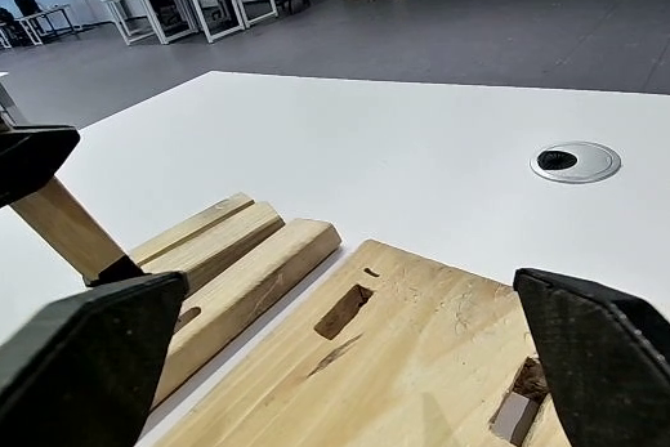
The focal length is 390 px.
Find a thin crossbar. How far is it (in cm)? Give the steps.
Position in the image: (70, 232)
Edges: (50, 246), (88, 212)
Span in the image = sqrt((88 - 50)**2 + (246 - 212)**2) = 51 px
Actual span ~ 2.8 cm
Depth = focal length * actual span / span in the image = 390 * 2.8 / 51 = 21.4 cm
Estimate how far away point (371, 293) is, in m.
0.194
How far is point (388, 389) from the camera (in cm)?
15.2
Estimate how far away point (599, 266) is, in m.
0.208
